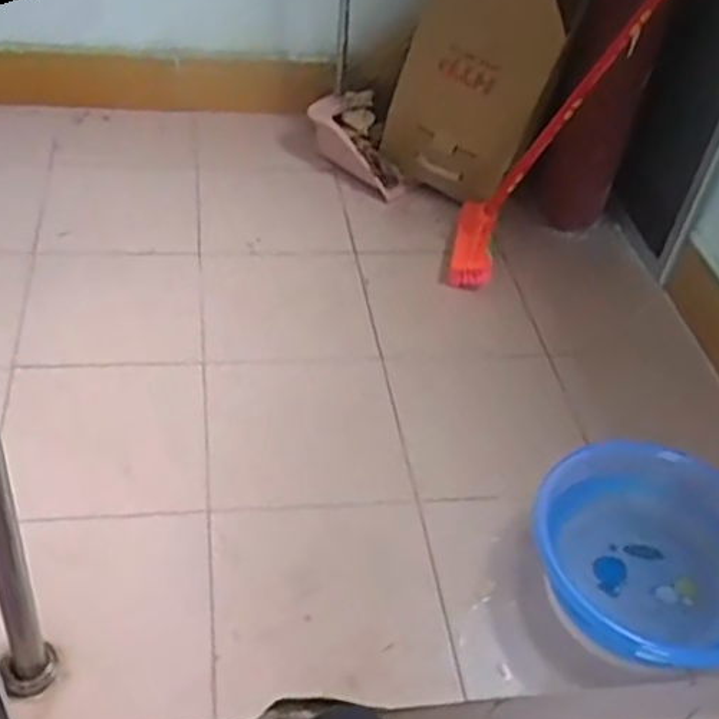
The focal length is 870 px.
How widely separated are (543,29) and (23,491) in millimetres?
1066

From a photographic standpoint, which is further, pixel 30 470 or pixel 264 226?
pixel 264 226

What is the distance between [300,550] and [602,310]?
693mm

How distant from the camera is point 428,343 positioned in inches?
56.97

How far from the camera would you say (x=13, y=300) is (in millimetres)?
1375

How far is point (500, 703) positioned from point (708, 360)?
692 millimetres

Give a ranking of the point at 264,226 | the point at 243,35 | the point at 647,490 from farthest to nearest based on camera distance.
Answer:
the point at 243,35
the point at 264,226
the point at 647,490

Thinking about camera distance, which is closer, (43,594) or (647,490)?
(43,594)

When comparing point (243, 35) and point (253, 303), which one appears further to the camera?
point (243, 35)

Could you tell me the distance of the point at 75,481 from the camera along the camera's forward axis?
3.773 ft

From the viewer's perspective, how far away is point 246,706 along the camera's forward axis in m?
0.986

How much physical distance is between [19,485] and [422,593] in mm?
545

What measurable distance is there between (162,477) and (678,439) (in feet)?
2.520

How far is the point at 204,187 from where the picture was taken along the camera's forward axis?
64.57 inches

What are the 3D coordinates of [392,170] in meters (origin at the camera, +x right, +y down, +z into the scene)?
(0.063, -0.365, 1.665)

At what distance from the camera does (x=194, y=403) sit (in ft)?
4.150

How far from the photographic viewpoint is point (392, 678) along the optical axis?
40.13 inches

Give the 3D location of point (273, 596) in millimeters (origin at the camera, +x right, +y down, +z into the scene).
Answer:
(-107, 295, 1077)

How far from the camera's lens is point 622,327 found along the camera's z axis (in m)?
1.449

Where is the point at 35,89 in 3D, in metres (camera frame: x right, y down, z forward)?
(-0.653, -0.543, 1.723)

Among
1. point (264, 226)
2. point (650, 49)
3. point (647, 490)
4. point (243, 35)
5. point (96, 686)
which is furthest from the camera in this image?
point (243, 35)

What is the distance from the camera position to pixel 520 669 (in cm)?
108.0

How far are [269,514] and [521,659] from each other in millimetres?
373
